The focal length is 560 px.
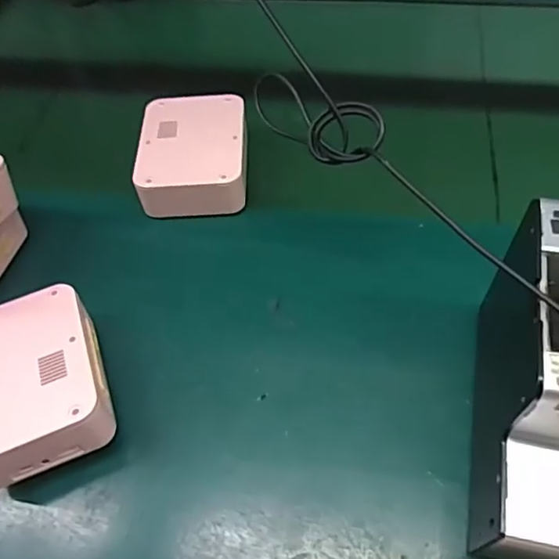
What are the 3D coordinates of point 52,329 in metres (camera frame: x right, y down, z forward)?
(-0.165, 0.036, 0.411)

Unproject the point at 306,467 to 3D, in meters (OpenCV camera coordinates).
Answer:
(0.019, 0.134, 0.401)

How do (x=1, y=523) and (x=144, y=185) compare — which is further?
(x=144, y=185)

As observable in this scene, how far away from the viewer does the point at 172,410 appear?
0.42 m

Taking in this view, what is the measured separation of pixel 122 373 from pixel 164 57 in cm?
54.5

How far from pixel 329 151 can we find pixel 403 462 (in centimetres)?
22.3

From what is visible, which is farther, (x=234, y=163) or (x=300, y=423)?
(x=234, y=163)

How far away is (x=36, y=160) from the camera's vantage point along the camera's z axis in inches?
23.94

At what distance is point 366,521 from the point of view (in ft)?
1.24

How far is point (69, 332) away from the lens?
0.41 m

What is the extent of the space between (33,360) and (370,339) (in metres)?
0.26

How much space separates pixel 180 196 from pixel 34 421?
22.9 centimetres

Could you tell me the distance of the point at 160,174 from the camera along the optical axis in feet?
1.66

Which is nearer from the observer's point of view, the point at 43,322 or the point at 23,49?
the point at 43,322

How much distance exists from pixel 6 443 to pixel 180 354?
13.8cm

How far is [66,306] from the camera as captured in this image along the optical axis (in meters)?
0.42

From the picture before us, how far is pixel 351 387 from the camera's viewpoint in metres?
0.44

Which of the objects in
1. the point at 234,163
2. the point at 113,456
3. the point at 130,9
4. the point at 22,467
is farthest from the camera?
the point at 130,9

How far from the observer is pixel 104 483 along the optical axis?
1.330ft

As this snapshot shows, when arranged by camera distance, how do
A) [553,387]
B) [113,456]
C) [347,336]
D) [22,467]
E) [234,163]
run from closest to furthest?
[553,387]
[22,467]
[113,456]
[347,336]
[234,163]

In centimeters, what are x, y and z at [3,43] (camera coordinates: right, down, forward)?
(-38.7, -33.1, 78.9)

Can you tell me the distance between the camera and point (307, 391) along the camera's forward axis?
0.43 meters
